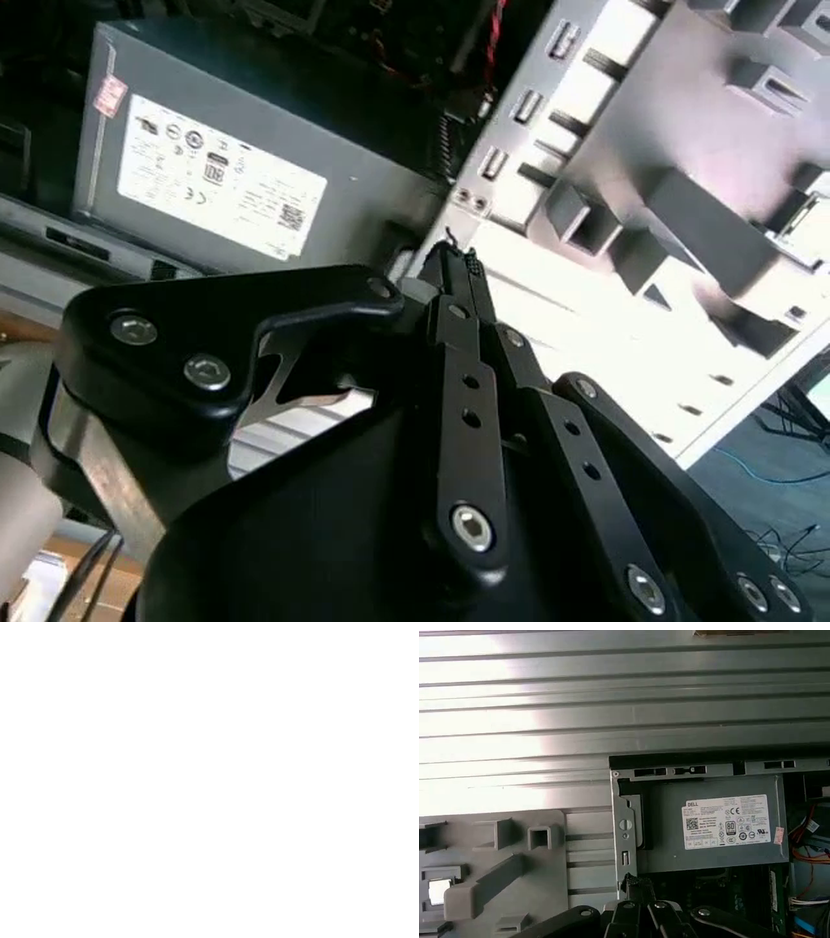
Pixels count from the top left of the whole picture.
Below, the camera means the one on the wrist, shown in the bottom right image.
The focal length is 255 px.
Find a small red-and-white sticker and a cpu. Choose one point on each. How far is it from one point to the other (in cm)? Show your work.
Small red-and-white sticker: at (778, 834), depth ≈ 22.5 cm
Cpu: at (439, 887), depth ≈ 34.9 cm
Gap across the image ≈ 40.7 cm
Depth gap = 34.9 - 22.5 = 12.4 cm
Distance = sqrt(gap across the image^2 + depth gap^2) = sqrt(40.7^2 + 12.4^2) = 42.5 cm
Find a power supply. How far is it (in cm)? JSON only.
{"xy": [676, 842], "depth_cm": 22.2}
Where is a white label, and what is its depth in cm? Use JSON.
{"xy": [729, 821], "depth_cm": 22.4}
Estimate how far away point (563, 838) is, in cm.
37.0
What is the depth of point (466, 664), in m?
0.380
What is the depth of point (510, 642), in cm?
38.3
